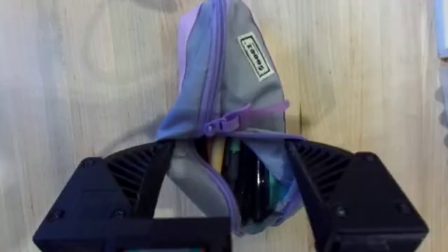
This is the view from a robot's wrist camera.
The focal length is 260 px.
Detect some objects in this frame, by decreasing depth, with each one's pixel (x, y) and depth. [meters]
black pen: [262, 208]; 0.192 m
yellow pencil: [218, 145]; 0.180 m

